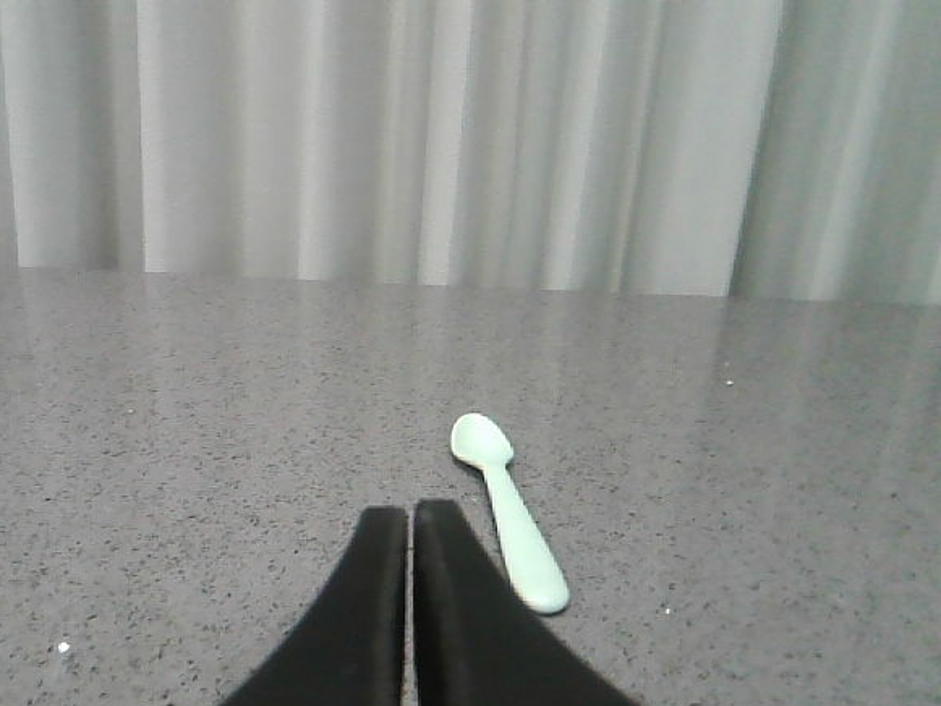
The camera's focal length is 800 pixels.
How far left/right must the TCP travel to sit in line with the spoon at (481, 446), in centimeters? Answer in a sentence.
To line the gripper up with the spoon at (481, 446), it needs to move 4cm right.
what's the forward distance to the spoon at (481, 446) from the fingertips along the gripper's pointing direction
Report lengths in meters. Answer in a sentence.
Moving straight along its axis, the tool tip reaches the level of the spoon at (481, 446) after 0.27m.
